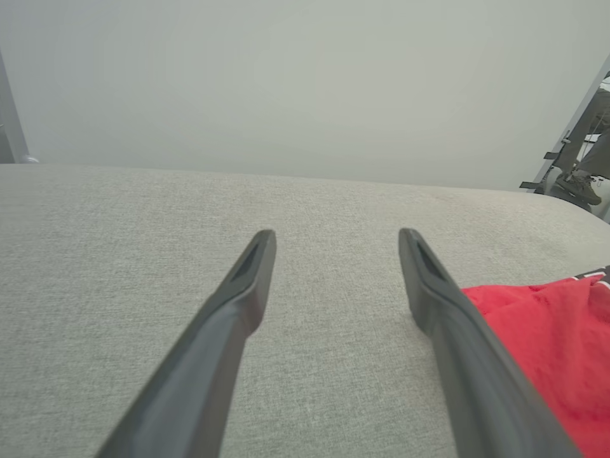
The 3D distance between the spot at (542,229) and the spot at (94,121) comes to 0.77 metres.
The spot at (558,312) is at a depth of 0.23 metres.
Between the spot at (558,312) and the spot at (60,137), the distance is 0.77 metres.
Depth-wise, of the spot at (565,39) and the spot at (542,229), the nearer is the spot at (542,229).
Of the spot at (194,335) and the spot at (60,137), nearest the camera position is the spot at (194,335).
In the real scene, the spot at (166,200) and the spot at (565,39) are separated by 0.83 metres, point to point.
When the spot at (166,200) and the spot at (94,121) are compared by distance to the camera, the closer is the spot at (166,200).
